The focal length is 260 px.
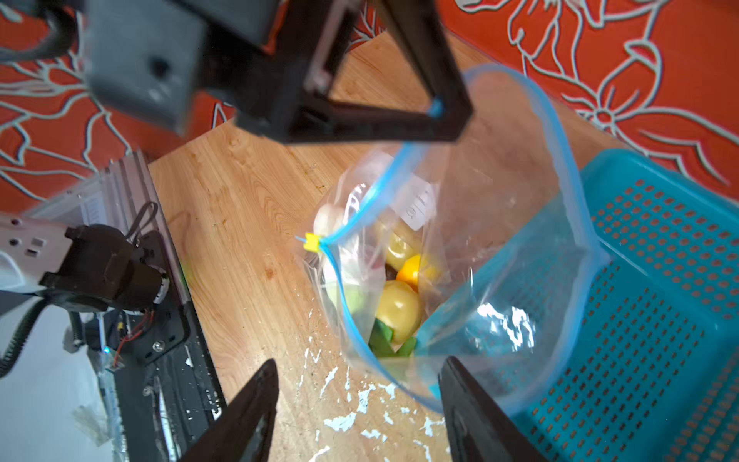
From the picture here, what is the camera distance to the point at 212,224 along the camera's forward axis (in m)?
0.449

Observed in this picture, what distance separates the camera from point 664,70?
14.77 inches

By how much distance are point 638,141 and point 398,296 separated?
0.508m

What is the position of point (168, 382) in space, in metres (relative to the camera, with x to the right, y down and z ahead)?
(-0.259, 0.202, 0.349)

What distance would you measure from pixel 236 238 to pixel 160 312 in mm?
144

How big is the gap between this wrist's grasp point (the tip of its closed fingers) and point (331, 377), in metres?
0.277

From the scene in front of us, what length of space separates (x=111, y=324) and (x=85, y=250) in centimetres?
16.3

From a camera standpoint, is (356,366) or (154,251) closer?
(356,366)

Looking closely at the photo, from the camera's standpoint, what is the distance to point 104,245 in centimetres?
30.0

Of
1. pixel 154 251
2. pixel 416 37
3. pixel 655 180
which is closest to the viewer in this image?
pixel 416 37

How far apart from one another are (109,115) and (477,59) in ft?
2.432

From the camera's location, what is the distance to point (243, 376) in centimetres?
34.3

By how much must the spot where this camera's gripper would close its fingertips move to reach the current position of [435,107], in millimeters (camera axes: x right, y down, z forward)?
(31, -94, 10)

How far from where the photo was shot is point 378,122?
0.300 feet

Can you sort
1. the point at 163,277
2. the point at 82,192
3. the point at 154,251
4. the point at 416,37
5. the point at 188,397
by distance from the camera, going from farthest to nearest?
the point at 82,192 > the point at 154,251 > the point at 163,277 > the point at 188,397 > the point at 416,37

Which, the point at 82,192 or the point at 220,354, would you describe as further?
the point at 82,192

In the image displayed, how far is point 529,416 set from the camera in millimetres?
294

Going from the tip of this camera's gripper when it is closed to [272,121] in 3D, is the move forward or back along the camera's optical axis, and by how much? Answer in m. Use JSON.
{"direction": "back", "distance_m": 0.022}

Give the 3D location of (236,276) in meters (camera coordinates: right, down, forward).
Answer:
(-0.195, 0.079, 0.404)

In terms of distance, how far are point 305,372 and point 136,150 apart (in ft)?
1.832

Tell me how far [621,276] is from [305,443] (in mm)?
453

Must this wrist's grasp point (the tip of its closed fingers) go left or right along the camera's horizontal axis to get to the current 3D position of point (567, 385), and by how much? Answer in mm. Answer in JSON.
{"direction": "right", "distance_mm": 243}

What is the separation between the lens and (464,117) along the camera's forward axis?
0.109 meters

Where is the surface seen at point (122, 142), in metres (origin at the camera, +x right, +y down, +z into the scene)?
(-0.482, -0.152, 0.523)

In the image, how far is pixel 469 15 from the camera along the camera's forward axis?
578 mm

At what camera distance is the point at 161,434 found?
324 mm

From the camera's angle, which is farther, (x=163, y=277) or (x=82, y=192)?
(x=82, y=192)
